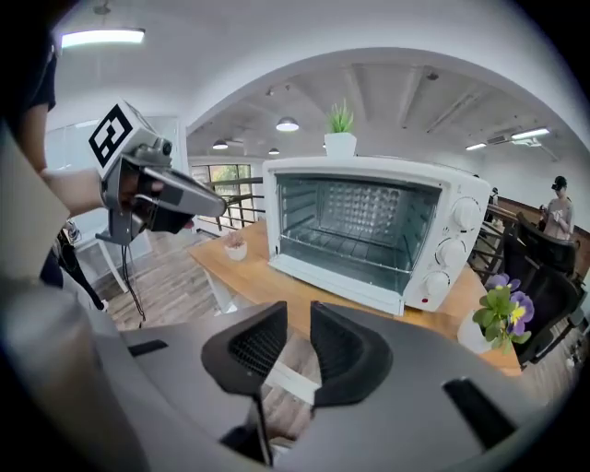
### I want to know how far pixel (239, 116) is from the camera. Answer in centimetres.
335.8

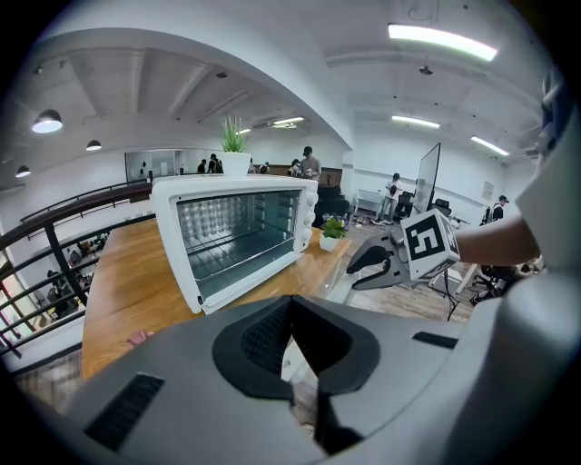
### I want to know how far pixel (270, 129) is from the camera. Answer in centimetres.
464.6

